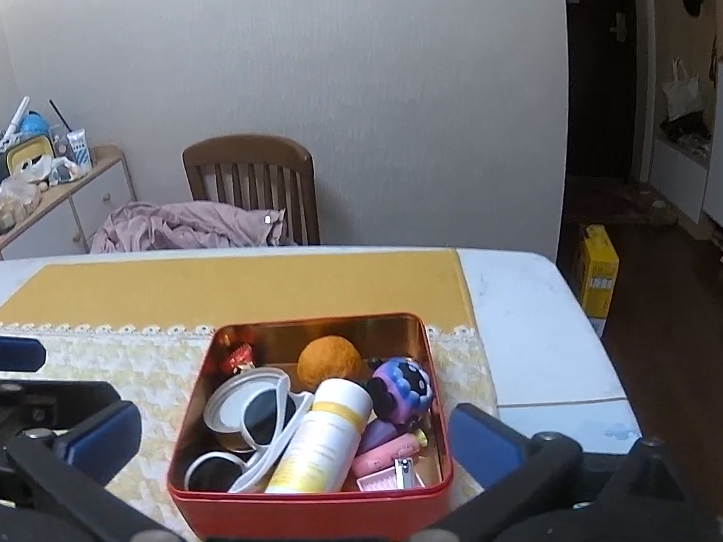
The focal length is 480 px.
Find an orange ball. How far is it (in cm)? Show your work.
Position in the image: (329, 360)
Edges: (296, 367), (360, 355)
Size in the image = sqrt((360 - 296)^2 + (367 - 355)^2) = 65 px
Real size: about 5.3 cm
Distance = focal length * real size / size in the image = 480 * 5.3 / 65 = 39.1 cm
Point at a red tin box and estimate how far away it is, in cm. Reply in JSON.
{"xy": [307, 507], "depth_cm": 26.4}
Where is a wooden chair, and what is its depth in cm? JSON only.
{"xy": [249, 186], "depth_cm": 128.1}
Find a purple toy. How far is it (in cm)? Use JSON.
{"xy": [401, 386], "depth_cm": 33.3}
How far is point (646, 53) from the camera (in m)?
1.918
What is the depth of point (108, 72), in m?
1.192
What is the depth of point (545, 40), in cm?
95.9
